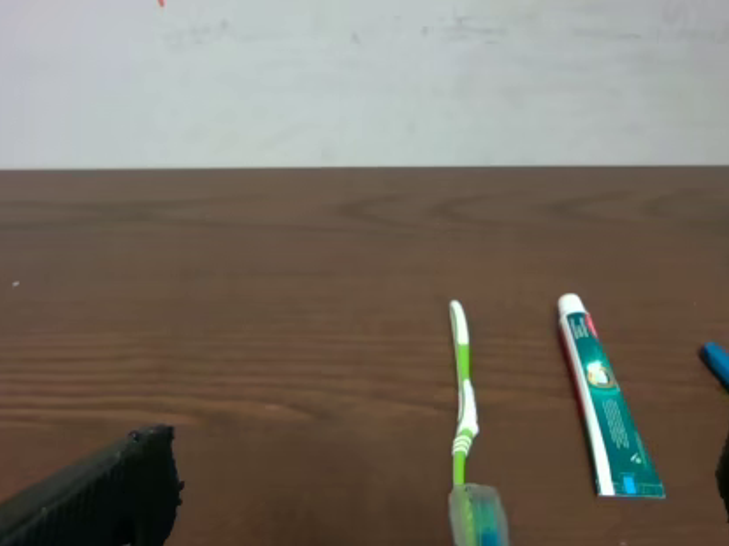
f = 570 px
wrist-cam vertical offset from the gripper's centerline to the toothbrush near column 478, row 522:
down: 147mm
the toothbrush near column 478, row 522 left-right relation to gripper:
right
axial distance tip to the toothbrush near column 478, row 522:
102mm
